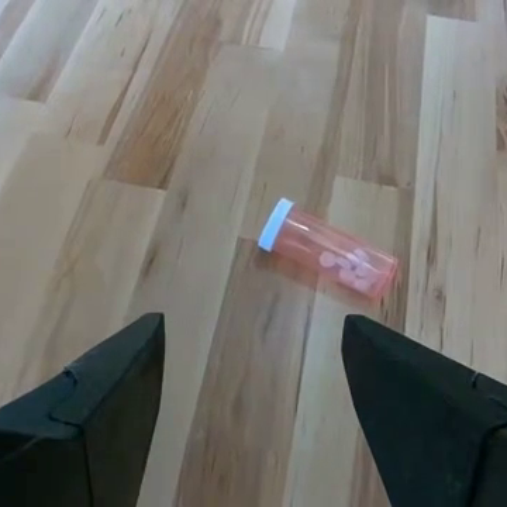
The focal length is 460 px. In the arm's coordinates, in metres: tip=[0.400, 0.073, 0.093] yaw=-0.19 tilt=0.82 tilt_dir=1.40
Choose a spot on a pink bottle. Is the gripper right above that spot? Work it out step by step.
Pink bottle: at (297, 237)
Where the gripper would land: (251, 404)
Gap right in the image: about 0.024 m
Gap up in the image: about 0.076 m
Image right, in the arm's axes = (cos(yaw), sin(yaw)) = (cos(-0.19), sin(-0.19)) = (0.982, -0.189)
Image up, in the arm's axes = (-sin(yaw), cos(yaw)) = (0.189, 0.982)
Move = gap right * image right + gap up * image up = 0.024 * (0.982, -0.189) + 0.076 * (0.189, 0.982) = (0.038, 0.070) m
New position = tip + move = (0.400, 0.073) + (0.038, 0.070) = (0.438, 0.143) m
Length of the move = sqrt(0.038^2 + 0.070^2) = 0.080 m
Lined up (within 0.02 m)? 0.080 >= 0.02, so no
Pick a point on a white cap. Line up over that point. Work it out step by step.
White cap: at (282, 209)
Where the gripper would land: (251, 404)
Gap right in the image: about 0.016 m
Gap up in the image: about 0.085 m
Image right, in the arm's axes = (cos(yaw), sin(yaw)) = (cos(-0.19), sin(-0.19)) = (0.982, -0.189)
Image up, in the arm's axes = (-sin(yaw), cos(yaw)) = (0.189, 0.982)
Move = gap right * image right + gap up * image up = 0.016 * (0.982, -0.189) + 0.085 * (0.189, 0.982) = (0.032, 0.080) m
New position = tip + move = (0.400, 0.073) + (0.032, 0.080) = (0.432, 0.153) m
Length of the move = sqrt(0.032^2 + 0.080^2) = 0.086 m
Already lined up (within 0.02 m)? 0.086 >= 0.02, so no
